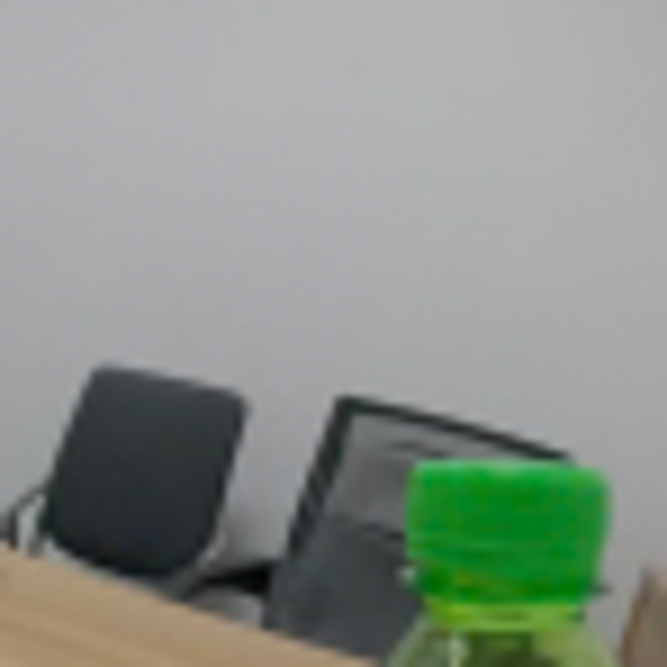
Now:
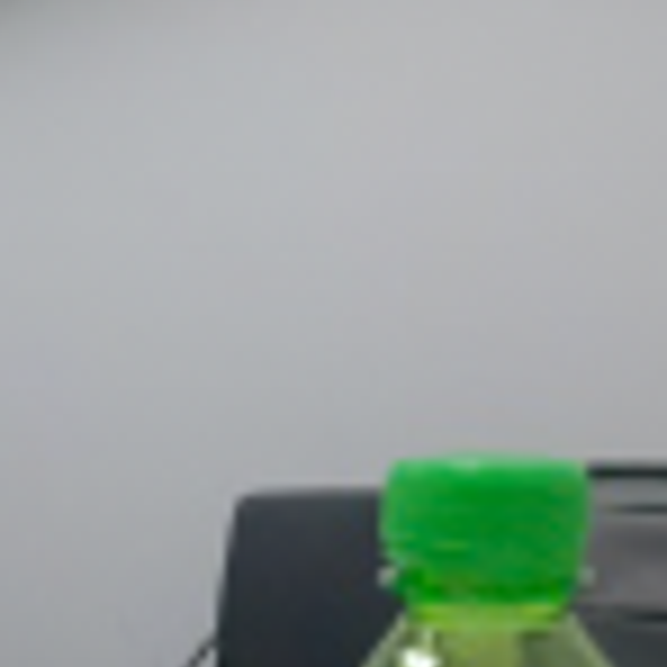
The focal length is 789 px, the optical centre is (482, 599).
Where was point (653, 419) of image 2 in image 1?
[467, 382]
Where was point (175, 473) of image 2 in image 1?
[50, 333]
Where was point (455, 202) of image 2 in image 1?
[353, 154]
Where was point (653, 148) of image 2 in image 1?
[540, 151]
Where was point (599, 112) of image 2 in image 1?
[504, 108]
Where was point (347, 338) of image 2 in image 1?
[227, 249]
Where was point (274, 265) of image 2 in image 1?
[185, 171]
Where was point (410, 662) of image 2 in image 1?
moved
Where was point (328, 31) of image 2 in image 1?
out of view
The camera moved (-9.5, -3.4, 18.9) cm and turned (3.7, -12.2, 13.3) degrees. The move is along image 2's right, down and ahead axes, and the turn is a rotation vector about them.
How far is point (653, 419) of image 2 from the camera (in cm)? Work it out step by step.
In image 1: (467, 382)
Lens distortion: too large to triangulate
Estimated depth ~ 137.0 cm
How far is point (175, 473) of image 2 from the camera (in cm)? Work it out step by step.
In image 1: (50, 333)
Lens distortion: too large to triangulate
Estimated depth ~ 159.8 cm
